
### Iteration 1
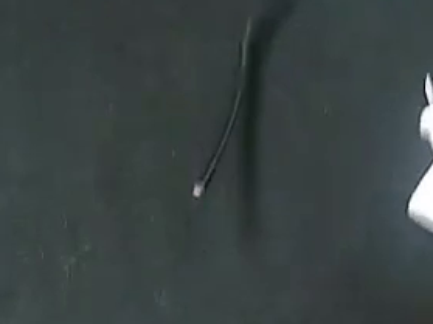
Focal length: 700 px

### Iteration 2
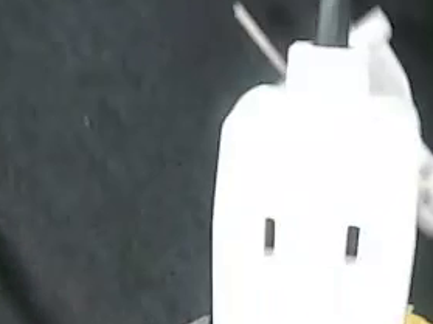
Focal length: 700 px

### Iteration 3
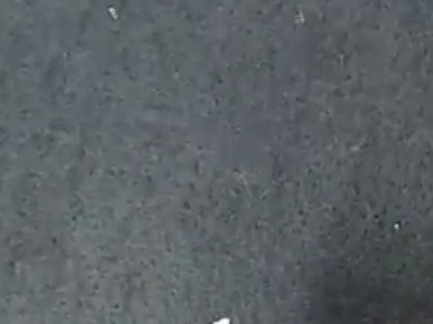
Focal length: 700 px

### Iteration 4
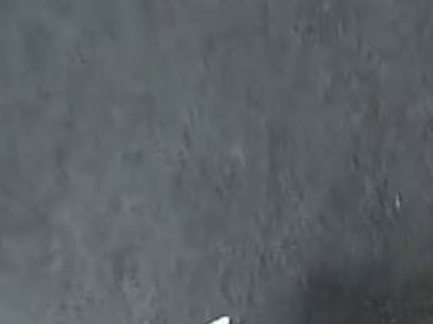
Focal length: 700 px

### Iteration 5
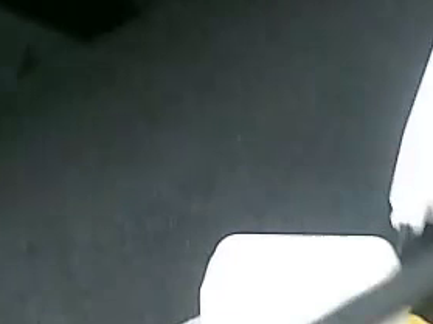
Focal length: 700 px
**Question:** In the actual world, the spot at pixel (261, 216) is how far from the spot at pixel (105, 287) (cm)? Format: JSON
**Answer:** {"answer_cm": 5.9}

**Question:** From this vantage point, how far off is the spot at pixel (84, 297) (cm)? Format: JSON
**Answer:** {"answer_cm": 24.5}

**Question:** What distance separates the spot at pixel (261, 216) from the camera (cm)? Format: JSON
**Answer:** {"answer_cm": 23.6}

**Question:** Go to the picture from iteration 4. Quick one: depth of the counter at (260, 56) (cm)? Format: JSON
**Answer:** {"answer_cm": 14.4}

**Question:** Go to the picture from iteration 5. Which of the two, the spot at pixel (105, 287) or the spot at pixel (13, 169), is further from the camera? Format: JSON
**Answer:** {"answer": "spot at pixel (13, 169)"}

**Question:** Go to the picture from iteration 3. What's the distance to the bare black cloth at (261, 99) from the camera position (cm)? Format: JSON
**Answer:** {"answer_cm": 15.1}

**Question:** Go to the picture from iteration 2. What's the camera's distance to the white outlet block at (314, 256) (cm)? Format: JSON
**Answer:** {"answer_cm": 10.5}

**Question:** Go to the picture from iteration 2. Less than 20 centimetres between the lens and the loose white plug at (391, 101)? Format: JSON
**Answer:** {"answer": true}

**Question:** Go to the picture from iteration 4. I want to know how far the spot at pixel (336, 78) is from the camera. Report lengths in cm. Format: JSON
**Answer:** {"answer_cm": 14.2}

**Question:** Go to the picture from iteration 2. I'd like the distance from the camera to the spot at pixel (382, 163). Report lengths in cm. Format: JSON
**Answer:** {"answer_cm": 10.1}

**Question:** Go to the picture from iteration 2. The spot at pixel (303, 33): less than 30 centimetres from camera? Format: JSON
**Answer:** {"answer": true}

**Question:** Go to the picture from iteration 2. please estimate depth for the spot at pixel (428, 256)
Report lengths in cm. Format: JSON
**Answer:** {"answer_cm": 12.8}

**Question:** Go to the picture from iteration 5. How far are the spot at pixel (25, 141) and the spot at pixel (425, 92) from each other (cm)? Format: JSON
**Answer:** {"answer_cm": 16.3}

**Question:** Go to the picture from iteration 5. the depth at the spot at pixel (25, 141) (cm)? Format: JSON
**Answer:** {"answer_cm": 29.2}

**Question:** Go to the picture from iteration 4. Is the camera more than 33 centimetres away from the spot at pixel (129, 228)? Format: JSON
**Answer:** {"answer": false}

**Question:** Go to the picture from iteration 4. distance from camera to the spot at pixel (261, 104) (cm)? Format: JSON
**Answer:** {"answer_cm": 14.4}

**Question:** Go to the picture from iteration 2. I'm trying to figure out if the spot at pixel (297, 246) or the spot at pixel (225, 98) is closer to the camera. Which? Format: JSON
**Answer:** {"answer": "spot at pixel (297, 246)"}

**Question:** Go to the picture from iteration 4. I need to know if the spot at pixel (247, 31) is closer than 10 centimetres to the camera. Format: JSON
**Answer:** {"answer": false}

